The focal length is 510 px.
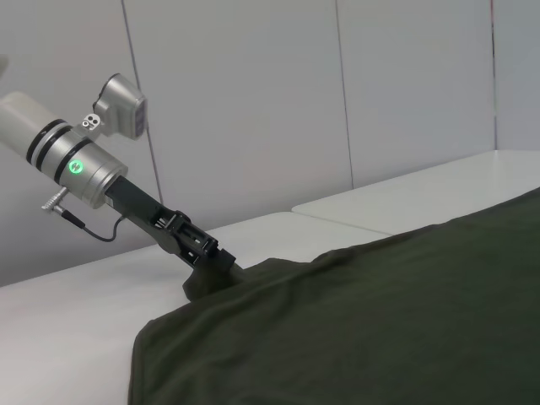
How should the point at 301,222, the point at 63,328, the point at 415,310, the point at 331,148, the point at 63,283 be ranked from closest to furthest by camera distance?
the point at 415,310 < the point at 63,328 < the point at 63,283 < the point at 301,222 < the point at 331,148

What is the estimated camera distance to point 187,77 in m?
0.870

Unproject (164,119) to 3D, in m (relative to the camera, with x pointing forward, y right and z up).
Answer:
(0.862, -0.187, 0.141)

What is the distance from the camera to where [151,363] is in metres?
0.431

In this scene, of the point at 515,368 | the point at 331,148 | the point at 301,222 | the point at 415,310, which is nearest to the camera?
the point at 515,368

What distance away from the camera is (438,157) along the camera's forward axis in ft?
3.847

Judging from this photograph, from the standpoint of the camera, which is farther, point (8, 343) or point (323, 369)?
point (8, 343)

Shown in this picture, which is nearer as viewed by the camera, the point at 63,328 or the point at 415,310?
the point at 415,310

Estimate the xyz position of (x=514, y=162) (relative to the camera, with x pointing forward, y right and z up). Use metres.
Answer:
(1.083, 0.502, 0.086)

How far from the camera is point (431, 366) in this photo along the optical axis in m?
0.373

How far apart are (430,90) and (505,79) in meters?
0.190

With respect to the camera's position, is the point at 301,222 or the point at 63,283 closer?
the point at 63,283

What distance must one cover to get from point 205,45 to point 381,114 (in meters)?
0.407

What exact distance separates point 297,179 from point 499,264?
51.0 centimetres

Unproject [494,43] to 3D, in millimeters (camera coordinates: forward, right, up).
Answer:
(1166, 494, 361)

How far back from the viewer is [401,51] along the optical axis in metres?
1.072

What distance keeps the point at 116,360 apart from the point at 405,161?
83.2 centimetres

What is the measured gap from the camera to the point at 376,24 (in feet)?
3.390

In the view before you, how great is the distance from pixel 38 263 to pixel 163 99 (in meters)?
0.327

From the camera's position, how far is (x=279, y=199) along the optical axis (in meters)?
0.994

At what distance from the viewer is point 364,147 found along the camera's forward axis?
1073mm

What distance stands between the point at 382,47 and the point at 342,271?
62.5 centimetres

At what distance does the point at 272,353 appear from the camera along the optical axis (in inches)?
16.51
